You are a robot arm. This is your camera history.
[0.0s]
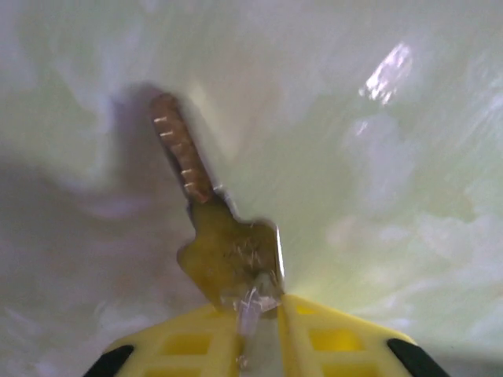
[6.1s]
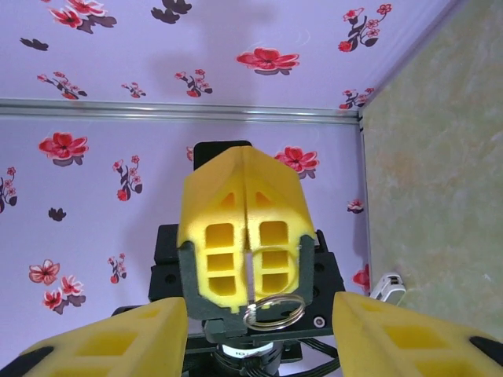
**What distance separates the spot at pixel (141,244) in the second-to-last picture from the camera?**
It's about 8.1 cm away.

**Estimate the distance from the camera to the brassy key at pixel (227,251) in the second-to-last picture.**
Roughly 7.8 cm from the viewpoint.

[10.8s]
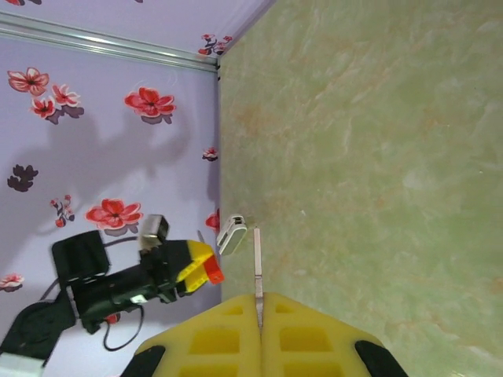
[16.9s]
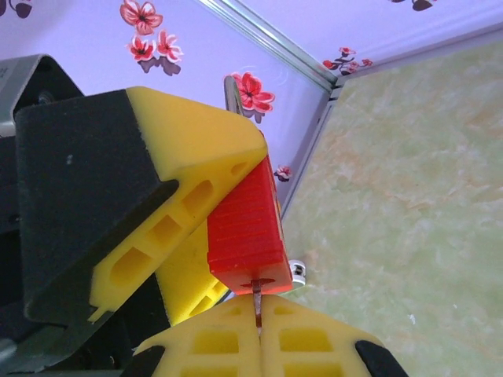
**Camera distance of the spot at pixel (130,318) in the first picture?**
Estimated at 9.7 cm.

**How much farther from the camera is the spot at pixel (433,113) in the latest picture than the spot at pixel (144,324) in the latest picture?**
Close to 29.2 cm.

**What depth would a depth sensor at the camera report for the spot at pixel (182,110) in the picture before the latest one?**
The depth is 77.2 cm.

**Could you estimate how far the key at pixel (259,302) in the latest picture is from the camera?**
Somewhere near 8.4 cm.

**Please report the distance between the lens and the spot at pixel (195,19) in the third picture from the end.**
47.9 cm from the camera.

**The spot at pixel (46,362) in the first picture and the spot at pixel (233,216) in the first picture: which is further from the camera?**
Looks like the spot at pixel (46,362) in the first picture.

